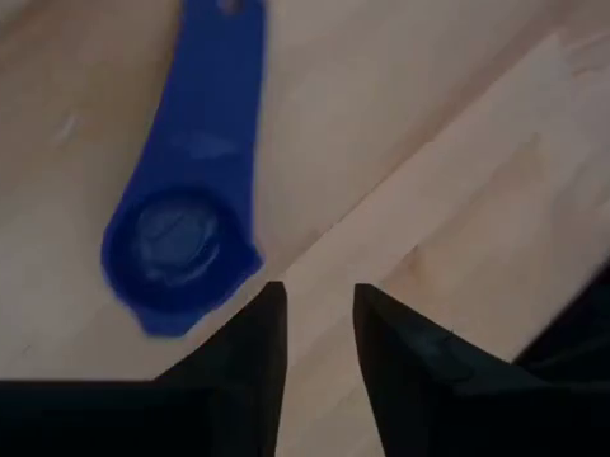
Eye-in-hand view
1. Would someone who claims the blue measuring cup at <184, 217> lies left of the image centre be mistaken?
no
2. Which way should the small blue cup at <179, 249> slide to reach the nearer side edge of the photo, right or left?
left
